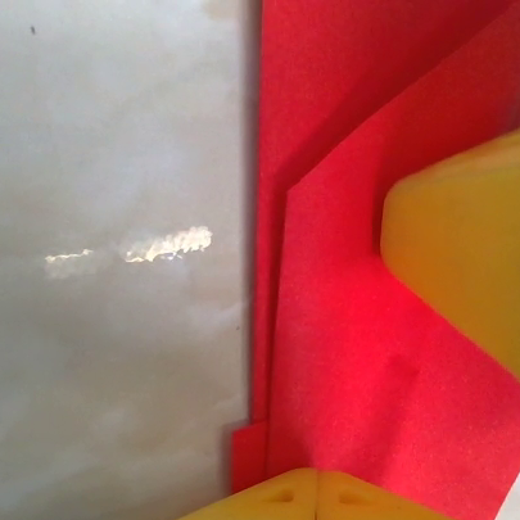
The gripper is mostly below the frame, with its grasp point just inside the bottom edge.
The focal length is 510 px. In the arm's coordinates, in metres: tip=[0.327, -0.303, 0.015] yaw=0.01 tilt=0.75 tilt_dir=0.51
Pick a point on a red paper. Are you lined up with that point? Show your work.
Red paper: at (370, 390)
Going straight down, the gripper lands at: (307, 491)
Offset right in the image ≈ 0.014 m
Offset up in the image ≈ 0.018 m
Image right, in the arm's axes = (cos(yaw), sin(yaw)) = (cos(0.01), sin(0.01)) = (1.000, 0.010)
Image up, in the arm's axes = (-sin(yaw), cos(yaw)) = (-0.010, 1.000)
Move = offset right * image right + offset up * image up = 0.014 * (1.000, 0.010) + 0.018 * (-0.010, 1.000) = (0.014, 0.018) m
Goal = tip + move = (0.327, -0.303) + (0.014, 0.018) = (0.341, -0.285) m
Length of the move = sqrt(0.014^2 + 0.018^2) = 0.023 m
Lined up (within 0.02 m)? 0.023 >= 0.02, so no
